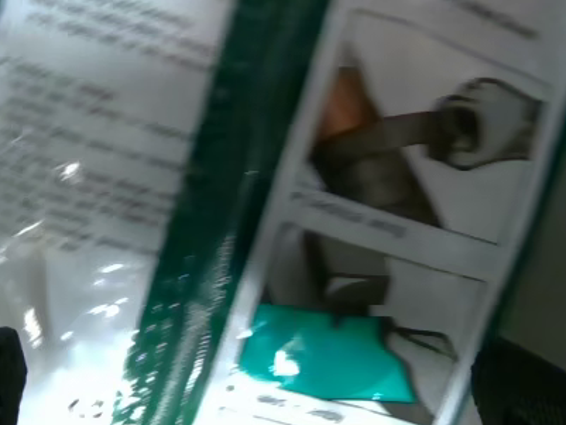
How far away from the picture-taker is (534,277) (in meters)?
0.11

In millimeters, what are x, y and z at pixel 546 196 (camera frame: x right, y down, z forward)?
(61, -4, 111)

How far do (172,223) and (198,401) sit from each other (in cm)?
4.4

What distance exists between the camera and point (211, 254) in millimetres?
105

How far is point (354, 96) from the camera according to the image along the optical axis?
100 millimetres

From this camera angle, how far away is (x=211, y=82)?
0.323 feet

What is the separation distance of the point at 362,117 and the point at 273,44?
0.03 metres

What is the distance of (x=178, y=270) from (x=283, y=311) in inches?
1.02

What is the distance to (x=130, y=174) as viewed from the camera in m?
0.10

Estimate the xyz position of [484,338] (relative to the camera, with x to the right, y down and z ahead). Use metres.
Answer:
(0.048, 0.030, 0.114)

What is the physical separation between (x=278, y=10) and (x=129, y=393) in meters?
0.10

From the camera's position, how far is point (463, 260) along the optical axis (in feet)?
0.36

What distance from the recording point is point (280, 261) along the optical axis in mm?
106

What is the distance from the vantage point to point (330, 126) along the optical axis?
101mm

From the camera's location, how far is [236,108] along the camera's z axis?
0.10 m

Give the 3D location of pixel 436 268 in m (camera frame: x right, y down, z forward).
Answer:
(0.035, 0.013, 0.109)

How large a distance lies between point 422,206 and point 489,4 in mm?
45

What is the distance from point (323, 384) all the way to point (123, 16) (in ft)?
0.31
